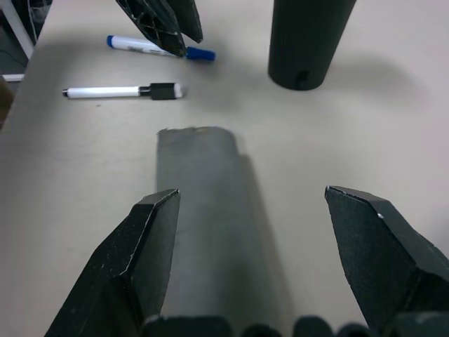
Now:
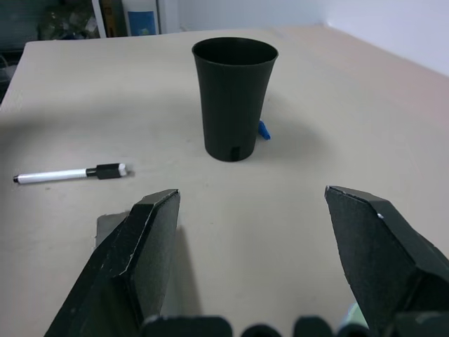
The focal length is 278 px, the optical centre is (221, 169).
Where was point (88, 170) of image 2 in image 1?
[141, 88]
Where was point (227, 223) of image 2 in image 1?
[298, 154]
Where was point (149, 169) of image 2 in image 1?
[206, 92]
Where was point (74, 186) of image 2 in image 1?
[126, 104]
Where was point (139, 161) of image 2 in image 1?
[196, 83]
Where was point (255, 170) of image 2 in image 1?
[328, 102]
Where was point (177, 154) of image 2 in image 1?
[237, 79]
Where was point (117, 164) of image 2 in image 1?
[172, 84]
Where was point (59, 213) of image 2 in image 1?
[112, 130]
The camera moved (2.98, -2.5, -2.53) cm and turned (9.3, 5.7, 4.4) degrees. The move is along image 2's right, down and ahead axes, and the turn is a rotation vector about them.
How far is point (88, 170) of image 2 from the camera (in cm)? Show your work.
In image 1: (141, 88)
Lens distortion: small
Corrected for the turn = (141, 88) rotated by (-9.3, -5.7, -4.4) degrees = (109, 141)
Disparity in y = 141 - 170 = -29 px
Pixels from centre = 141 - 169 = -28 px
Depth = (focal length × move down - pixels from centre × move ahead) / disparity = (278 × (-2.5) - (-28) × (-2.53)) / (-29) = (-695 - 70.84) / (-29) = -765.84 / (-29) = 26.4 cm
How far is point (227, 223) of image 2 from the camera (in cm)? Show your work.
In image 1: (298, 154)
Lens distortion: small
Corrected for the turn = (298, 154) rotated by (-9.3, -5.7, -4.4) degrees = (269, 194)
Disparity in x = 269 - 227 = 42 px
Pixels from centre = 269 - 221 = 48 px
Depth = (focal length × move right - pixels from centre × move ahead) / disparity = (278 × 2.98 - 48 × (-2.53)) / 42 = (828.44 - (-121.44)) / 42 = 949.88 / 42 = 22.6 cm
